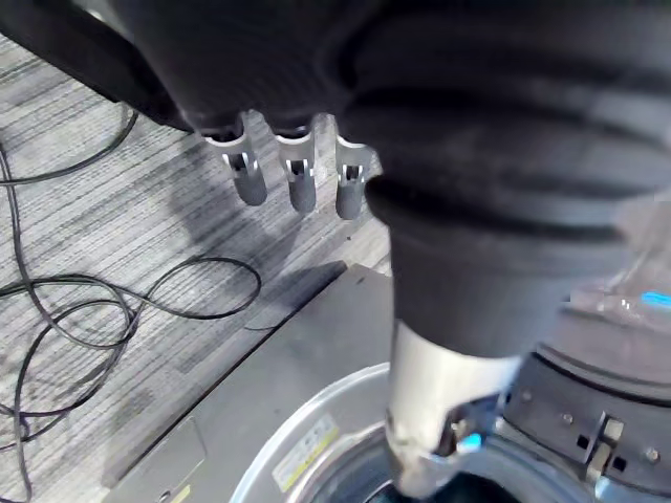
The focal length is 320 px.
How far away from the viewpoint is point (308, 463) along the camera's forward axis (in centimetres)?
37.4

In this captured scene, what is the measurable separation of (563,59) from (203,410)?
591 millimetres

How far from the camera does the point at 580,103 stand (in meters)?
0.039

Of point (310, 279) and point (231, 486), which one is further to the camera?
point (310, 279)

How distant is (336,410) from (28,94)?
19.51 inches

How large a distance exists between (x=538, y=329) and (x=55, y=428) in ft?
2.000

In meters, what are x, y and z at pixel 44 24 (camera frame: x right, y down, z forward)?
(-0.210, -0.165, 0.216)

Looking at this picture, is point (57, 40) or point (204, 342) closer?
point (57, 40)

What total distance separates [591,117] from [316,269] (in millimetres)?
565

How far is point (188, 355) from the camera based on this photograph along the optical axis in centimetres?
50.8

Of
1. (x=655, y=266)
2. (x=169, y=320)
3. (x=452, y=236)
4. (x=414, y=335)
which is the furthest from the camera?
(x=169, y=320)

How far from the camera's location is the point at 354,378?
1.383 ft

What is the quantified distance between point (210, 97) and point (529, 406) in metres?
0.309

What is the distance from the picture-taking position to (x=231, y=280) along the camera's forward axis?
0.512 meters

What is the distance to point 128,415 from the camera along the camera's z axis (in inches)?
18.93

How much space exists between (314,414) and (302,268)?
0.832 feet

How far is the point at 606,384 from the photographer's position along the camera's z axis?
227 millimetres

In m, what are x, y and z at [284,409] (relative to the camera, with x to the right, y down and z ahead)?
(-0.083, 0.206, 0.437)

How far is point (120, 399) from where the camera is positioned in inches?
18.43

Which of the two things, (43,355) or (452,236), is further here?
(43,355)

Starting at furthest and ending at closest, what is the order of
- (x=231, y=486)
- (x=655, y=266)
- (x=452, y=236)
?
1. (x=231, y=486)
2. (x=655, y=266)
3. (x=452, y=236)

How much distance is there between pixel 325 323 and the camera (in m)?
0.524

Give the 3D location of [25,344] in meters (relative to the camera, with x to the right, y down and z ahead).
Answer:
(-0.394, 0.104, 0.387)
